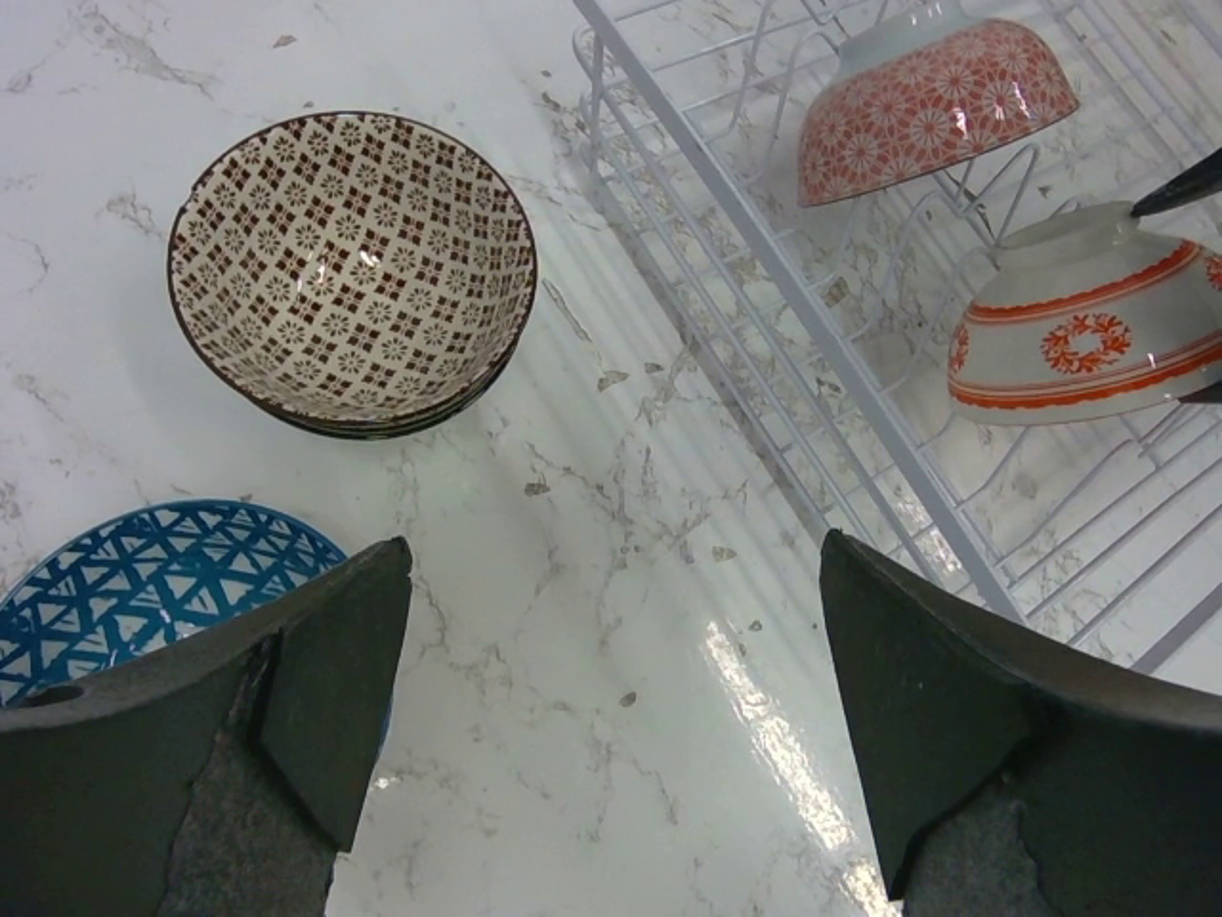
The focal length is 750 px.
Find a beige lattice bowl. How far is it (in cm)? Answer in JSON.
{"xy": [354, 272], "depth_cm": 29.6}
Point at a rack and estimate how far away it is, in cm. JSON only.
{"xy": [715, 86], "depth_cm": 40.4}
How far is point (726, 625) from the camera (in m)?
0.317
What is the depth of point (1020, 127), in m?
0.273
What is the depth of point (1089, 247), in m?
0.268
